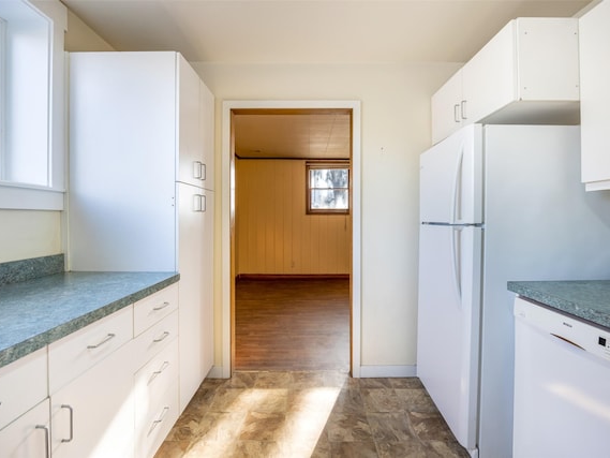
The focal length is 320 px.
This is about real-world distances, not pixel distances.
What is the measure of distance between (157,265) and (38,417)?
0.94m

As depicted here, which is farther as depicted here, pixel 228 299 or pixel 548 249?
pixel 228 299

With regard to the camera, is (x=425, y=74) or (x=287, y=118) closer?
(x=425, y=74)

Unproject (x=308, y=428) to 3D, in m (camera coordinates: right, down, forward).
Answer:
(0.02, 1.17, 1.85)

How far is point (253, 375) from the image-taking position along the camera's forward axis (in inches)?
96.4

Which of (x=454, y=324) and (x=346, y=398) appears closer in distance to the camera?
(x=454, y=324)

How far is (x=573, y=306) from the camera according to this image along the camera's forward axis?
103 cm

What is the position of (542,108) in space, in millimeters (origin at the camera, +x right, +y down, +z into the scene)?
(1160, -585, 1525)

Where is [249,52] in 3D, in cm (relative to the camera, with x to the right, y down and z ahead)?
(-39, -124, 224)

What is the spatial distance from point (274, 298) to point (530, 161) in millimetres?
3899

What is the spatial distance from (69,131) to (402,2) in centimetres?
193

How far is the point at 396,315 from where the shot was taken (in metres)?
2.42

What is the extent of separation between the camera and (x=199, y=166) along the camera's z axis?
6.73 feet

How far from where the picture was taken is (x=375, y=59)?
91.4 inches

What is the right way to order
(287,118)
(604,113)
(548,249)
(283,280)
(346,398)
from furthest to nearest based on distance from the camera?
1. (283,280)
2. (287,118)
3. (346,398)
4. (548,249)
5. (604,113)

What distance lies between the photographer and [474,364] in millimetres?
1514

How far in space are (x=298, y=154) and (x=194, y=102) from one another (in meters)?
4.00

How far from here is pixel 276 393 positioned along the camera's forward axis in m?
2.21

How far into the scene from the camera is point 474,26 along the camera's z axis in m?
1.91

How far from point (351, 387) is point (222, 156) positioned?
1.96 meters

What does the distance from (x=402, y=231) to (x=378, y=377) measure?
1127mm

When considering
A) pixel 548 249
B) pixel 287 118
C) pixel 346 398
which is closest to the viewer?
pixel 548 249

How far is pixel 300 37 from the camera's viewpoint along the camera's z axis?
203cm
